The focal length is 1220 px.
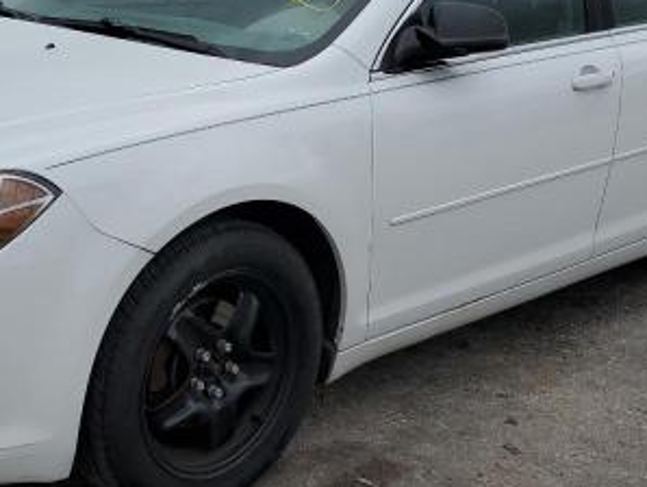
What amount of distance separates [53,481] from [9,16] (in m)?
1.58

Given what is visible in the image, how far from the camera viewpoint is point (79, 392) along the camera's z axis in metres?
2.63

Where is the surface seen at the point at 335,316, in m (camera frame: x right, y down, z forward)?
(0.03, 0.19, 3.27)

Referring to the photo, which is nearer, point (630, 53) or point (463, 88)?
point (463, 88)

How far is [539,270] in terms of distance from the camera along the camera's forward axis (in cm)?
395

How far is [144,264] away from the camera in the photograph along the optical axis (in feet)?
8.73

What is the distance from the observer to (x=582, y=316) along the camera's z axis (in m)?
4.70

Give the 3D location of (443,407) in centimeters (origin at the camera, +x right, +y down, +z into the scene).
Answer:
(36, 50, 381)

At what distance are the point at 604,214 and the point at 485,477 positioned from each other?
1.17 metres

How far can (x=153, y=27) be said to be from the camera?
135 inches

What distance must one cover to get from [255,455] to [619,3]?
210 cm

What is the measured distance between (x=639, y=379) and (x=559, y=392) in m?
0.33

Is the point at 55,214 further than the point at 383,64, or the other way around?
the point at 383,64

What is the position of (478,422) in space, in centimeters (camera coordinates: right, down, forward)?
(46, 53, 372)

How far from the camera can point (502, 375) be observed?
161 inches

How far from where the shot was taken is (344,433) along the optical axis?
11.8ft

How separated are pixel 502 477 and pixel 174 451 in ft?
3.13

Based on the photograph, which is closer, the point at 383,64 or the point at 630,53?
the point at 383,64

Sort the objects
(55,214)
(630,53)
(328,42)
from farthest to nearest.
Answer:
1. (630,53)
2. (328,42)
3. (55,214)

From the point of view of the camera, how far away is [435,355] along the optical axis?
422cm

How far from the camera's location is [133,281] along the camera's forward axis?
2669 millimetres

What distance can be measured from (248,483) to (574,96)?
5.32 feet

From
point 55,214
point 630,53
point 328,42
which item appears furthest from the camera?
point 630,53
